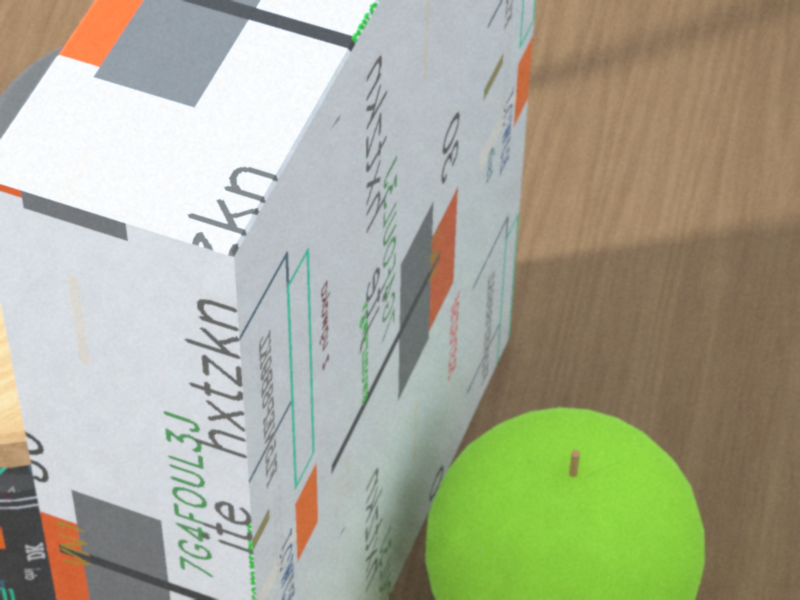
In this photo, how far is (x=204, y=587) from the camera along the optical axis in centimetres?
59.2

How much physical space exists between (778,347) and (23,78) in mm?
285

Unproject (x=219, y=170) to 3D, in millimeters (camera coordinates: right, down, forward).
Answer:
(-38, -27, 498)

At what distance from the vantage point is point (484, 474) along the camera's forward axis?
692 millimetres

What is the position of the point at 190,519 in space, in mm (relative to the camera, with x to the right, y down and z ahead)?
(-50, 52, 570)

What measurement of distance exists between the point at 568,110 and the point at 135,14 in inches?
14.64

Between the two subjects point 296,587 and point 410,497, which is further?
point 410,497

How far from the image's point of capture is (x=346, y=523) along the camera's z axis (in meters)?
0.66

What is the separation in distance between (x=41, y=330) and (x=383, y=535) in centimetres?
20.3

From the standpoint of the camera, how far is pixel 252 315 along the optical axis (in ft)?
1.67

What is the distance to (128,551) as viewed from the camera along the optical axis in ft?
1.95

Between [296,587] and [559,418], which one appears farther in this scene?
[559,418]

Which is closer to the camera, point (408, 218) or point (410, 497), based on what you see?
point (408, 218)

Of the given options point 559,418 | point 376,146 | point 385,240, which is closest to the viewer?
point 376,146

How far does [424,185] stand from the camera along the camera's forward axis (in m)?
0.62

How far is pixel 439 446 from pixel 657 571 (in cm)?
9.8

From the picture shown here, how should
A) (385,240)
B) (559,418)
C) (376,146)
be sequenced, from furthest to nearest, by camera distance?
(559,418) > (385,240) > (376,146)

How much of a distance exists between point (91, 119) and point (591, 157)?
0.38 m

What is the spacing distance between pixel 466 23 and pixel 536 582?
6.44 inches

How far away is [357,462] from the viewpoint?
25.51 inches

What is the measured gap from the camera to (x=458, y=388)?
753 mm

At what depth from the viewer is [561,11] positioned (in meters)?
0.91

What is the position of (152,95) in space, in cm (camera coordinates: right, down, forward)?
(-5.3, -4.4, 51.1)
